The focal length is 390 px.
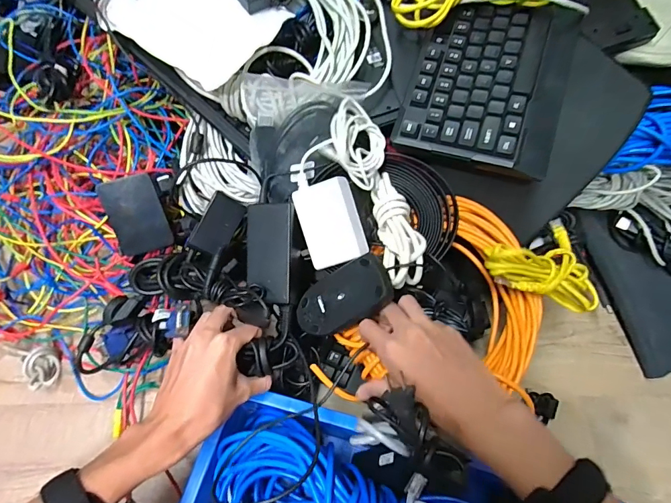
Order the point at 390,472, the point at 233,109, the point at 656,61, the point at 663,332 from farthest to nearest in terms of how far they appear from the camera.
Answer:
the point at 663,332 → the point at 656,61 → the point at 233,109 → the point at 390,472

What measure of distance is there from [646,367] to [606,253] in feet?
0.52

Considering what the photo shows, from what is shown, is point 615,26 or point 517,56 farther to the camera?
point 615,26

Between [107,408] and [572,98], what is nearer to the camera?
[572,98]

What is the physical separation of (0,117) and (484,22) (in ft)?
2.17

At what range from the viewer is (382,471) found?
392mm

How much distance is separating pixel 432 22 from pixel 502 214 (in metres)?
0.23

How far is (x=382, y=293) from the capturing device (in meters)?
0.37

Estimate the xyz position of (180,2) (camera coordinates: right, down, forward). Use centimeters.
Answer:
(-16.7, -26.9, 42.3)

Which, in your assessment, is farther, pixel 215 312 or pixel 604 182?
pixel 604 182

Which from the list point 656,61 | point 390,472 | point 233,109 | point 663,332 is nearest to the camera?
point 390,472

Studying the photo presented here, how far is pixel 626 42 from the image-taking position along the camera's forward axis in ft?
1.52

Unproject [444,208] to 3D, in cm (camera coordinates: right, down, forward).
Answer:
(12.7, -5.0, 45.7)

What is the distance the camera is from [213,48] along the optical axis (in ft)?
1.37

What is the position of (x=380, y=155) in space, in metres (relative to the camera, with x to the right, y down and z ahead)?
(0.048, -0.102, 0.418)

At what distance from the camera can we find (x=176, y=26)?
42.3 centimetres

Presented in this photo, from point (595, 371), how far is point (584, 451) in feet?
0.34

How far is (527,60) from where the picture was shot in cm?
41.3

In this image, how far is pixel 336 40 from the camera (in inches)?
17.27

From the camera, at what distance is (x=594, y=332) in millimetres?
545

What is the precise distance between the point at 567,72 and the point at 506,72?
0.240 feet

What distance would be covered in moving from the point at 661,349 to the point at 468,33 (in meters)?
0.47

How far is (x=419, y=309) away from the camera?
1.273ft
